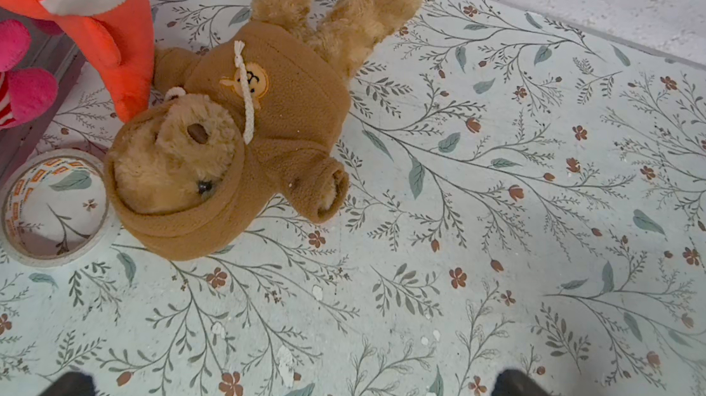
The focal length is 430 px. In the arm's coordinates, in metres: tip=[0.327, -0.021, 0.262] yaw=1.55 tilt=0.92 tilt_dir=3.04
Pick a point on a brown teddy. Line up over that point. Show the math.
Brown teddy: at (238, 131)
Going straight down, the gripper lands at: (271, 377)
Gap right in the image ≈ -0.030 m
Gap up in the image ≈ 0.144 m
Image right, in the arm's axes = (cos(yaw), sin(yaw)) = (cos(1.55), sin(1.55)) = (0.021, 1.000)
Image up, in the arm's axes = (-sin(yaw), cos(yaw)) = (-1.000, 0.021)
Move = gap right * image right + gap up * image up = -0.030 * (0.021, 1.000) + 0.144 * (-1.000, 0.021) = (-0.145, -0.027) m
Goal = tip + move = (0.327, -0.021) + (-0.145, -0.027) = (0.182, -0.048) m
Distance to move = sqrt((-0.145)^2 + (-0.027)^2) = 0.147 m
Lined up already (within 0.02 m)? 0.147 >= 0.02, so no
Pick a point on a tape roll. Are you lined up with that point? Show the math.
Tape roll: at (54, 205)
Going straight down, the gripper lands at: (271, 377)
Gap right in the image ≈ -0.185 m
Gap up in the image ≈ 0.121 m
Image right, in the arm's axes = (cos(yaw), sin(yaw)) = (cos(1.55), sin(1.55)) = (0.021, 1.000)
Image up, in the arm's axes = (-sin(yaw), cos(yaw)) = (-1.000, 0.021)
Move = gap right * image right + gap up * image up = -0.185 * (0.021, 1.000) + 0.121 * (-1.000, 0.021) = (-0.125, -0.182) m
Goal = tip + move = (0.327, -0.021) + (-0.125, -0.182) = (0.202, -0.203) m
Distance to move = sqrt((-0.125)^2 + (-0.182)^2) = 0.221 m
Lined up (within 0.02 m)? 0.221 >= 0.02, so no
